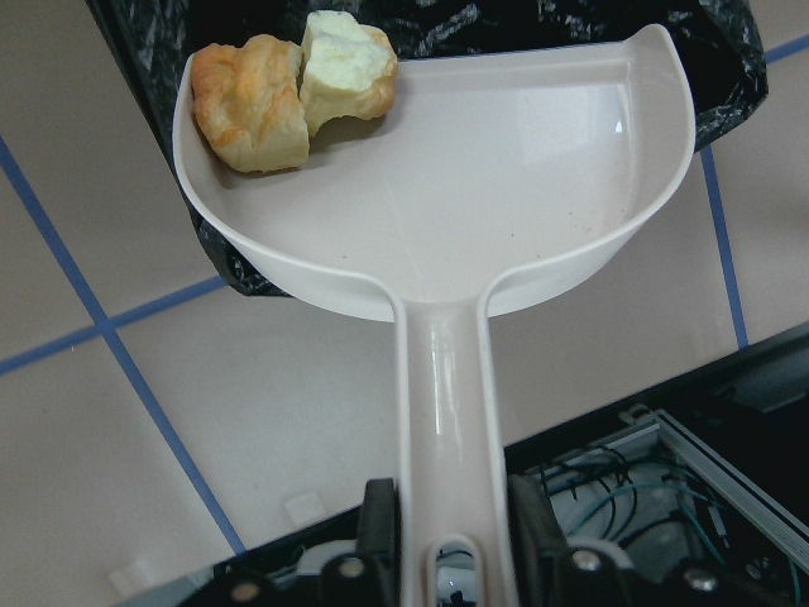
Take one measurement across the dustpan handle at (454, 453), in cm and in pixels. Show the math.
Physical span ≈ 2.7 cm
Edge pixels: (400, 454), (502, 453)
Span in the image = √((502 − 400)² + (454 − 453)²) = 102 px
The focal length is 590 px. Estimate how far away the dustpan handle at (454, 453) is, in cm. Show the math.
Distance from the camera = focal length × physical span / span in the image = 590 × 2.7 / 102 = 15.6 cm
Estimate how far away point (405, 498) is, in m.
0.15
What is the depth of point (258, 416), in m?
0.50
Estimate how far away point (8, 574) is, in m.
0.53
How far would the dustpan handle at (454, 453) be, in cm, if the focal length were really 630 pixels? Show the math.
Distance from the camera = focal length × physical span / span in the image = 630 × 2.7 / 102 = 16.7 cm
